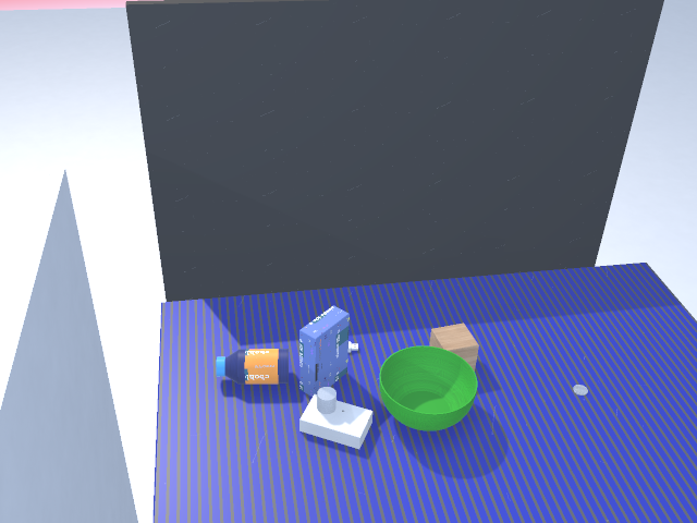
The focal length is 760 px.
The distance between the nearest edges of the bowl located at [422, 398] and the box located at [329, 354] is 70 mm.
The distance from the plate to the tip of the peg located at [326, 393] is 28 mm.
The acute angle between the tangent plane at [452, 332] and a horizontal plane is 0°.
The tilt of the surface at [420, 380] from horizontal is 44°.
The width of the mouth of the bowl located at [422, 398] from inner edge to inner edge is 138 mm.
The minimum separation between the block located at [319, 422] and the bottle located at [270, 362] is 50 mm.
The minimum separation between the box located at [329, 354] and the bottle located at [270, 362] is 18 mm.
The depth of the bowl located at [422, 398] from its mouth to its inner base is 63 mm.
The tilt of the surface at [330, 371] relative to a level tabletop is 90°.
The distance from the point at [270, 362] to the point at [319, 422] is 126 mm.
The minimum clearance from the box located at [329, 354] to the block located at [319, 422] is 12 mm.
